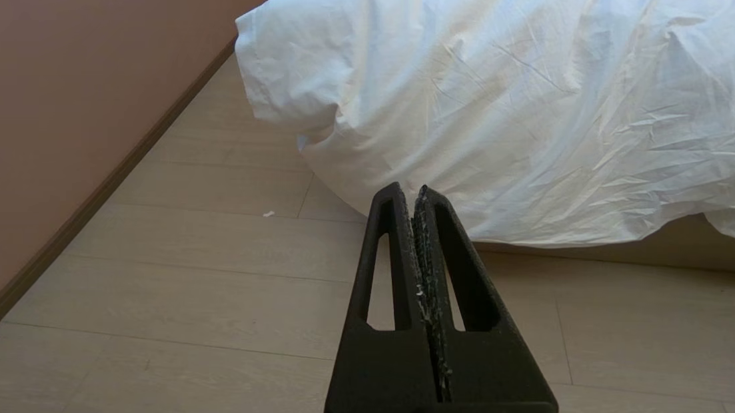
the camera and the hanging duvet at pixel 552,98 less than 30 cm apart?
No.
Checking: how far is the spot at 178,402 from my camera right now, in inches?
Estimated at 32.2 in.
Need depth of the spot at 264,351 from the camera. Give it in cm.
Looks like 89.2 cm.
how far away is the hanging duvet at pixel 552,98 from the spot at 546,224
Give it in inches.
Close to 8.1 in.
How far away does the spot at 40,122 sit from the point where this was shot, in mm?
1044 mm from the camera.
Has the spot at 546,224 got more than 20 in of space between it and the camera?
Yes.
